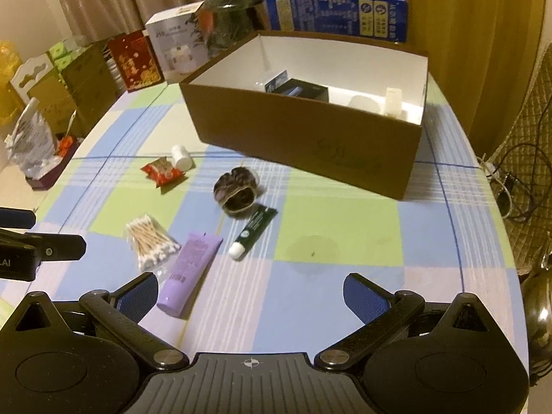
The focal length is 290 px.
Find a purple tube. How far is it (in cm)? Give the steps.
Pixel: (199, 248)
Edge pixels: (173, 264), (199, 278)
Size in the image = √((199 − 173)² + (278 − 264)²) = 30 px
Real size ≈ 3.3 cm
Distance from the camera = focal length × real size / size in the image = 290 × 3.3 / 30 = 31.9 cm
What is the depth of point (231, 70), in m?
0.477
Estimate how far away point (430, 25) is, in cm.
52.3
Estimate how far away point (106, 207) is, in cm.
42.3
